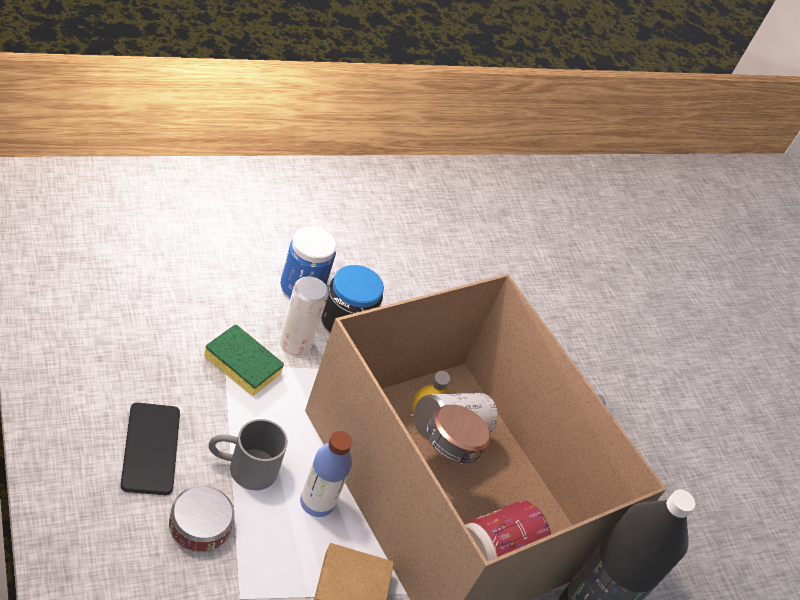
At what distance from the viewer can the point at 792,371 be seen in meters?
1.98

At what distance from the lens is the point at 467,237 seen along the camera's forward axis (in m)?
1.99

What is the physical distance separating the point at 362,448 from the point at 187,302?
41.5 centimetres

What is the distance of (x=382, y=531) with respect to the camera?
150.3 centimetres

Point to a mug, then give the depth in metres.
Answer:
[258, 445], 1.559 metres

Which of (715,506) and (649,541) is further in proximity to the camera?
(715,506)

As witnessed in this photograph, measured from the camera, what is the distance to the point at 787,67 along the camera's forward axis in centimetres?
243.7

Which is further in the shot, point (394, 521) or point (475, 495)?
point (475, 495)

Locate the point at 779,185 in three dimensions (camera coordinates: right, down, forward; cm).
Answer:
(83.4, -25.2, 237.1)

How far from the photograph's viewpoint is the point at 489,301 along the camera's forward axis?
1.66 m

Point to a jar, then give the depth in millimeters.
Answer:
(308, 257), 1704 millimeters

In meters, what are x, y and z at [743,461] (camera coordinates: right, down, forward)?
(0.575, 0.270, 1.805)

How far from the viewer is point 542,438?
164.1 centimetres

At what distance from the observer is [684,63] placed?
4114 mm

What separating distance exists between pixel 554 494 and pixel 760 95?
3.605 feet

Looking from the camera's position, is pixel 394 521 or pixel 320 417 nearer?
pixel 394 521

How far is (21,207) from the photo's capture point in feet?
5.78

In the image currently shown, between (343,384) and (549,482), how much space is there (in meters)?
0.38

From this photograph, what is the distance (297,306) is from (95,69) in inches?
20.60
